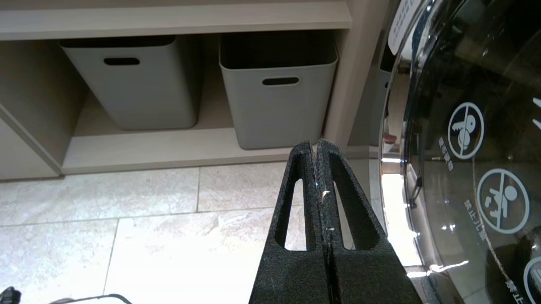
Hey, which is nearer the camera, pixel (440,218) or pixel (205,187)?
Going with pixel (440,218).
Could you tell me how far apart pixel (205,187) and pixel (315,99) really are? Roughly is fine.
I get 384 millimetres.
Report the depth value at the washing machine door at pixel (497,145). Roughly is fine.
Around 260 millimetres.
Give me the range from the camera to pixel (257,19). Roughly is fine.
611 millimetres or so.
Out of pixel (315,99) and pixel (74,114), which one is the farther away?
Pixel (74,114), I'd say.
